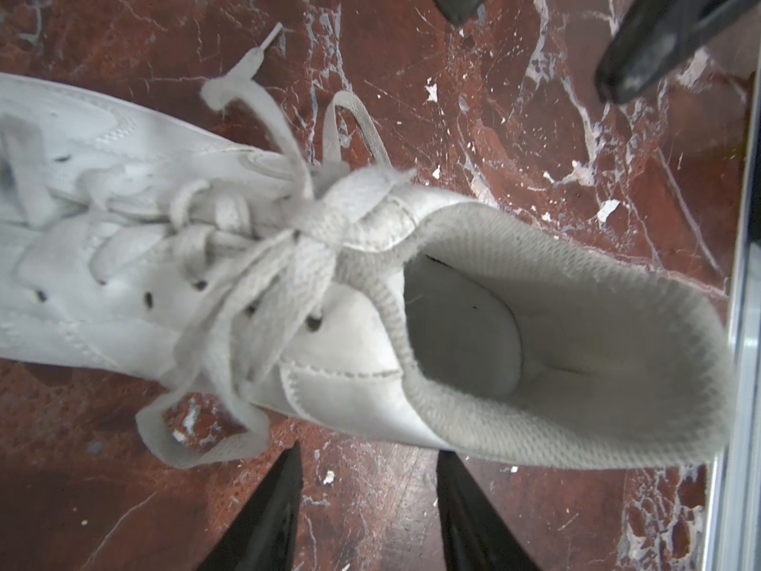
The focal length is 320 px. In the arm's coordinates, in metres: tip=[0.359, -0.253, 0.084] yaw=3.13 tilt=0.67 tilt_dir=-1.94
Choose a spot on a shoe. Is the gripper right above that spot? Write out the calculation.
Shoe: at (337, 296)
Going straight down, the gripper lands at: (326, 414)
Error right in the picture ≈ -0.016 m, after correcting for the viewing angle (in raw pixels, the point is right of the landing spot)
Error up in the picture ≈ 0.044 m
Picture right, in the arm's axes = (cos(yaw), sin(yaw)) = (cos(3.13), sin(3.13)) = (-1.000, 0.012)
Picture up, in the arm's axes = (-sin(yaw), cos(yaw)) = (-0.012, -1.000)
Move = error right · picture right + error up · picture up = -0.016 · (-1.000, 0.012) + 0.044 · (-0.012, -1.000) = (0.015, -0.044) m
New position = tip + move = (0.359, -0.253) + (0.015, -0.044) = (0.374, -0.297) m
Distance to move = √(0.015² + (-0.044)²) = 0.046 m
Lined up (within 0.02 m)? 0.046 ≥ 0.02, so no
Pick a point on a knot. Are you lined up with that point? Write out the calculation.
Knot: at (318, 221)
Going straight down, the gripper lands at: (326, 414)
Error right in the picture ≈ -0.020 m
Error up in the picture ≈ 0.056 m
Picture right, in the arm's axes = (cos(yaw), sin(yaw)) = (cos(3.13), sin(3.13)) = (-1.000, 0.012)
Picture up, in the arm's axes = (-sin(yaw), cos(yaw)) = (-0.012, -1.000)
Move = error right · picture right + error up · picture up = -0.020 · (-1.000, 0.012) + 0.056 · (-0.012, -1.000) = (0.019, -0.056) m
New position = tip + move = (0.359, -0.253) + (0.019, -0.056) = (0.378, -0.309) m
Distance to move = √(0.019² + (-0.056)²) = 0.059 m
Lined up (within 0.02 m)? 0.059 ≥ 0.02, so no
